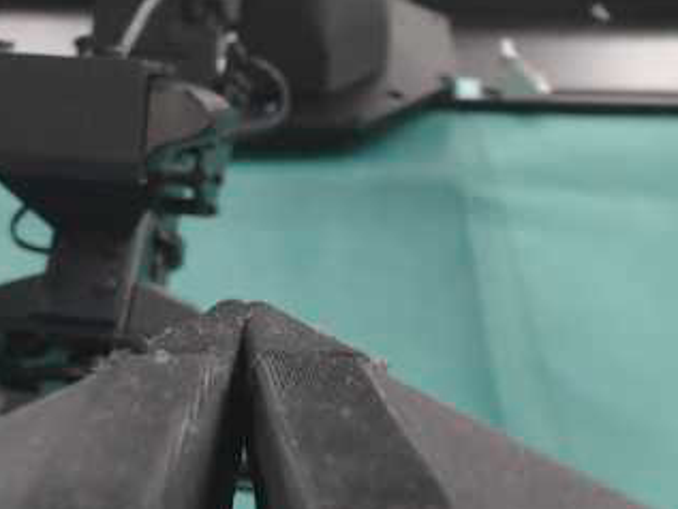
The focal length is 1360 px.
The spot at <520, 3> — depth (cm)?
Estimated at 84 centimeters.

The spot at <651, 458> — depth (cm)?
Estimated at 53 centimeters.

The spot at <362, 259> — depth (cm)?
Estimated at 62 centimeters.

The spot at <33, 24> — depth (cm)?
Estimated at 79 centimeters.

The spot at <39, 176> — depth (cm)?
Estimated at 35 centimeters.

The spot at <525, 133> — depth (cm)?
Estimated at 72 centimeters.

